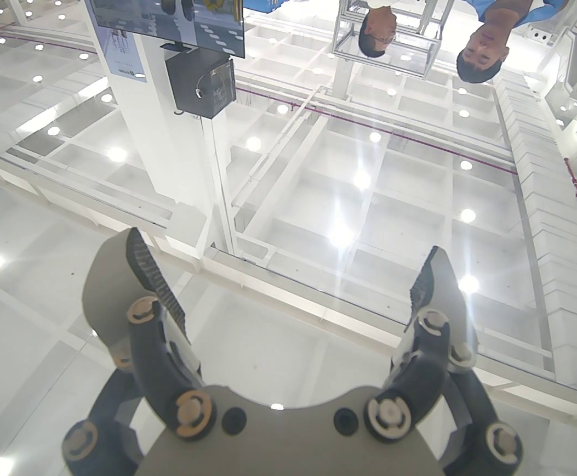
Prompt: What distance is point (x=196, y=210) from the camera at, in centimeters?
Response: 270.4 cm

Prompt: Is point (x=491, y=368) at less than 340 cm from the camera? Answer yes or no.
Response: yes

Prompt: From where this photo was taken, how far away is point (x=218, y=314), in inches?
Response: 132.6 in

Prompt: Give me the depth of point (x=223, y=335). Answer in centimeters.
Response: 322.3 cm

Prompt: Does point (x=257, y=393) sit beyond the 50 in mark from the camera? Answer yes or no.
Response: yes

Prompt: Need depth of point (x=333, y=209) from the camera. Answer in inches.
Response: 155.2 in

